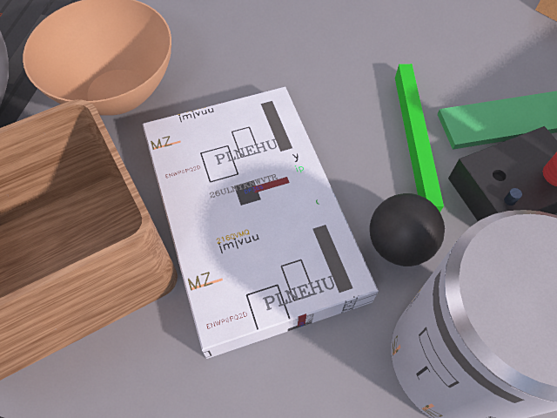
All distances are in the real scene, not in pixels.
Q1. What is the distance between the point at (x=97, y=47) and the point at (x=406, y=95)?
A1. Roughly 22.9 cm

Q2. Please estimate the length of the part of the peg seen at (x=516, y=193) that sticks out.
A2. Roughly 0.9 cm

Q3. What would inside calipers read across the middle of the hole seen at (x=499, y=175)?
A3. Roughly 0.8 cm

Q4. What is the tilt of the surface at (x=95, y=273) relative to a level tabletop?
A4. Roughly 90°

